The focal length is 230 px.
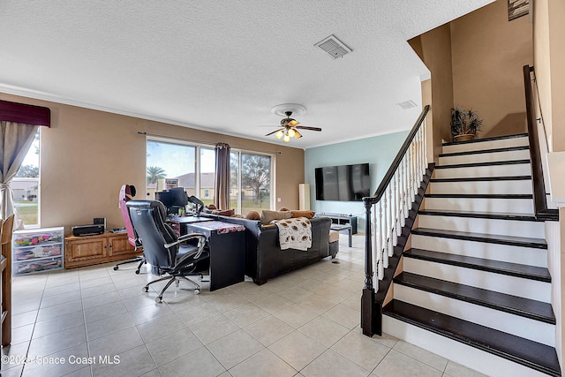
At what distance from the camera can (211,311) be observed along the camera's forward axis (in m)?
2.45

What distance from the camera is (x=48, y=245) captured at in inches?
143

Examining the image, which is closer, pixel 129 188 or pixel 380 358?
pixel 380 358

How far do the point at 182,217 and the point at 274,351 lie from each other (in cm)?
281

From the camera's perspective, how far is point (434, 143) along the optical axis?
323 cm

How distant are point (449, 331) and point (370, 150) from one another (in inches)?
218

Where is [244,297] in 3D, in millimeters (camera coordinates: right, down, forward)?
(-453, 1282, 2770)

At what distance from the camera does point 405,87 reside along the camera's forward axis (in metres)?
3.66

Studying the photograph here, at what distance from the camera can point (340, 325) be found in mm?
2176

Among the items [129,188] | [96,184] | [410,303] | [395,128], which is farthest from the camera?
[395,128]

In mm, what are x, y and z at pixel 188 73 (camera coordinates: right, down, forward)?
(-1260, -1538, 3145)

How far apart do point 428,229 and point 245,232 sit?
2225mm

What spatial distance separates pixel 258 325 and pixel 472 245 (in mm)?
2104

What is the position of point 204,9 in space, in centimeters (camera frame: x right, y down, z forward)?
(-68, -155, 203)

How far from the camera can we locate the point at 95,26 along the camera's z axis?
2229 mm

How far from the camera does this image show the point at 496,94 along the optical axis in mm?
4090

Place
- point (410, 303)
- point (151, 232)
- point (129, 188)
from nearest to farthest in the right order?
1. point (410, 303)
2. point (151, 232)
3. point (129, 188)

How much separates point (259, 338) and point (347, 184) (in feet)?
18.6

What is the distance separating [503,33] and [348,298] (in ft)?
17.1

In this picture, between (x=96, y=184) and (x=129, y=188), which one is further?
(x=96, y=184)

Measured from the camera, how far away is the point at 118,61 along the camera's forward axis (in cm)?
282

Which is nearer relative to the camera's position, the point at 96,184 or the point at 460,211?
the point at 460,211

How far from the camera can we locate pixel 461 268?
201 cm
